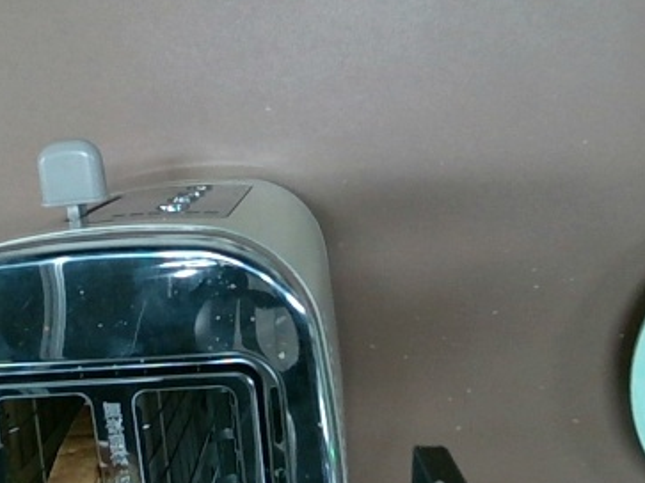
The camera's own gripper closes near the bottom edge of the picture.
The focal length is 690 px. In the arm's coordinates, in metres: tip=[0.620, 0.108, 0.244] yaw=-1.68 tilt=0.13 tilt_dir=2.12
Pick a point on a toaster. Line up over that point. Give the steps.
Toaster: pixel (167, 318)
Going straight down, the gripper lands at: (245, 350)
Error right in the image ≈ -0.026 m
Error up in the image ≈ 0.010 m
Image right, in the arm's axes = (cos(yaw), sin(yaw)) = (cos(-1.68), sin(-1.68)) = (-0.109, -0.994)
Image up, in the arm's axes = (-sin(yaw), cos(yaw)) = (0.994, -0.109)
Move = error right × image right + error up × image up = -0.026 × (-0.109, -0.994) + 0.010 × (0.994, -0.109) = (0.013, 0.025) m
Goal = tip + move = (0.620, 0.108) + (0.013, 0.025) = (0.633, 0.133) m
Distance to move = √(0.013² + 0.025²) = 0.028 m
Lined up to begin with (within 0.02 m)? 0.028 ≥ 0.02, so no
